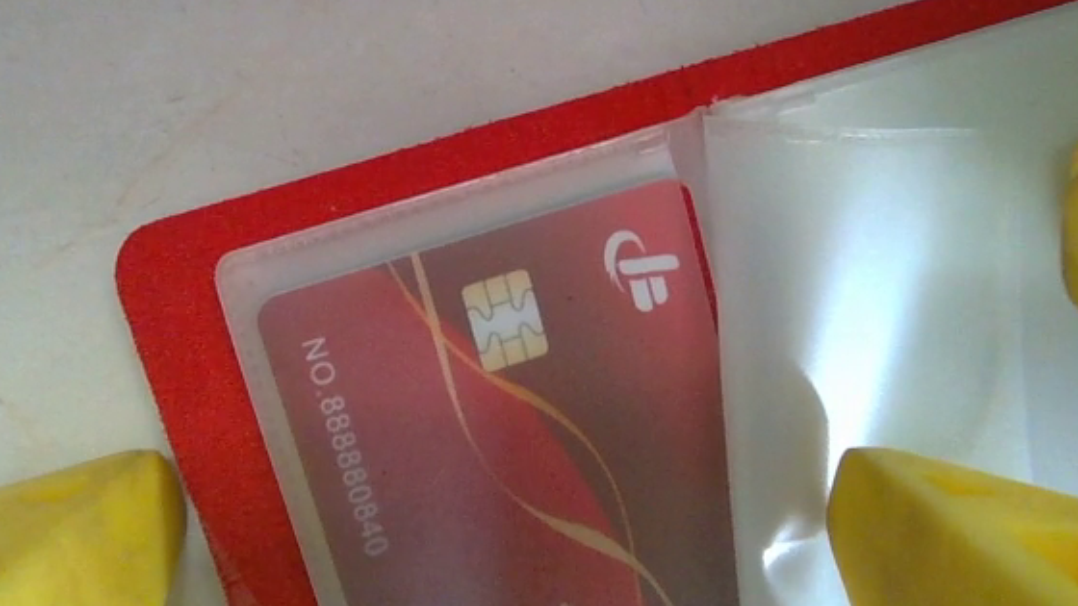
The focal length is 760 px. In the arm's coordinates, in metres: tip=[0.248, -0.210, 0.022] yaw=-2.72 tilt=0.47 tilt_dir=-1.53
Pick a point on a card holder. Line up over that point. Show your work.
Card holder: pixel (449, 166)
Going straight down, the gripper lands at: (494, 477)
Error right in the picture ~ -0.005 m
Error up in the picture ~ 0.040 m
Picture right, in the arm's axes = (cos(yaw), sin(yaw)) = (cos(-2.72), sin(-2.72)) = (-0.912, -0.409)
Picture up, in the arm's axes = (-sin(yaw), cos(yaw)) = (0.409, -0.912)
Move = error right * picture right + error up * picture up = -0.005 * (-0.912, -0.409) + 0.040 * (0.409, -0.912) = (0.021, -0.034) m
New position = tip + move = (0.248, -0.210) + (0.021, -0.034) = (0.269, -0.244) m
Distance to move = sqrt(0.021**2 + (-0.034)**2) = 0.040 m
Already lined up (within 0.02 m)? 0.040 >= 0.02, so no
